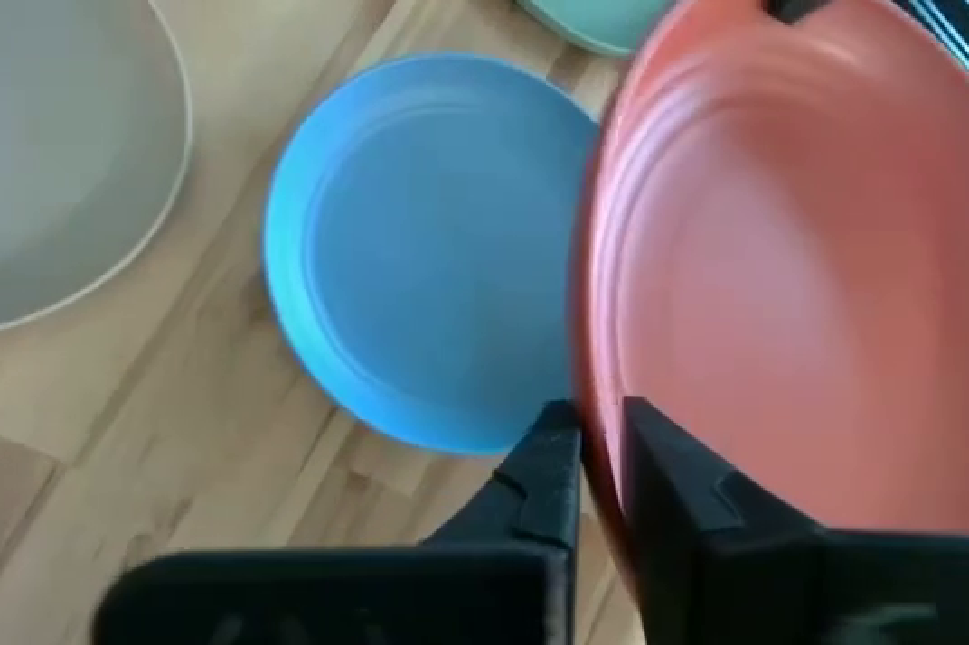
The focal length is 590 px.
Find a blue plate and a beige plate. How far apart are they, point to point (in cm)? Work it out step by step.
Blue plate: pixel (425, 192), depth ≈ 30.3 cm
Beige plate: pixel (71, 98), depth ≈ 24.3 cm
Difference across the image ≈ 14.0 cm
Depth difference = 30.3 - 24.3 = 6.0 cm
Total distance = sqrt(difference across the image^2 + depth difference^2) = sqrt(14.0^2 + 6.0^2) = 15.2 cm
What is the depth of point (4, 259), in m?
0.231
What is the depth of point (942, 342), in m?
0.188
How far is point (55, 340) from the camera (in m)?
0.238
